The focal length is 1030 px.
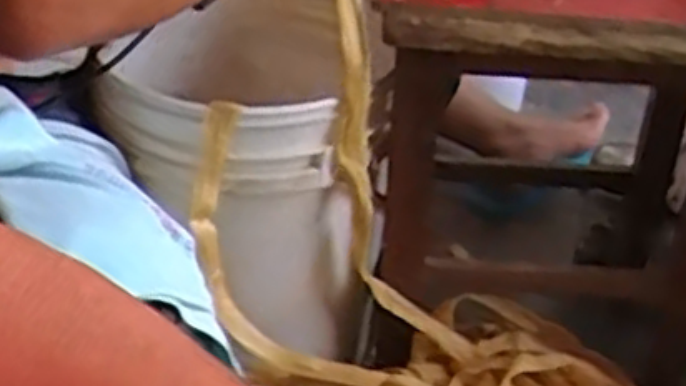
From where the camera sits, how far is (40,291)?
282 mm

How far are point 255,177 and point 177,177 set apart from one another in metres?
0.068

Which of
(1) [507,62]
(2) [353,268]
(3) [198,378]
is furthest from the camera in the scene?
(2) [353,268]

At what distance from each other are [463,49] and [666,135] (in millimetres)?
270

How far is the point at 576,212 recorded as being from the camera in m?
1.319

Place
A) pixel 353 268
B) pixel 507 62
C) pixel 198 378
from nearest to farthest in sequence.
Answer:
pixel 198 378 → pixel 507 62 → pixel 353 268

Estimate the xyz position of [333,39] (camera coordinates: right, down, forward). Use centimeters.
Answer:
(-1.0, -17.3, 115.3)

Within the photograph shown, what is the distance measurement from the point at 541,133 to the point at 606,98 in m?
0.271

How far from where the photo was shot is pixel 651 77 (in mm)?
858

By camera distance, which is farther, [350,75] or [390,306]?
[390,306]

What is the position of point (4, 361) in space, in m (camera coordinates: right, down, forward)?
(-0.089, 0.045, 0.269)

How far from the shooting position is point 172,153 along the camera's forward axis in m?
0.883

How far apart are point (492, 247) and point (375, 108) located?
54.9 cm

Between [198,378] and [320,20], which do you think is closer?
[198,378]

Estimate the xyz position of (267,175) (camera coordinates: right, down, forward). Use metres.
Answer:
(-0.065, -0.015, 0.882)

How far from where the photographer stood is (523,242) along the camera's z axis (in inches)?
54.99

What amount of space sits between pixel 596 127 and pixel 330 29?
1.750 ft

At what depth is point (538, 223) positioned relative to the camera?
4.502 feet

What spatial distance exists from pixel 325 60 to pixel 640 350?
46.4 centimetres

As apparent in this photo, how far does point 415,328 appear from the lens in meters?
0.980

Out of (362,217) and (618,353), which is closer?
(362,217)

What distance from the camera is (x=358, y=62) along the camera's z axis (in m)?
0.840

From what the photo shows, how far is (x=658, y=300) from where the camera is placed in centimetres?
101.2
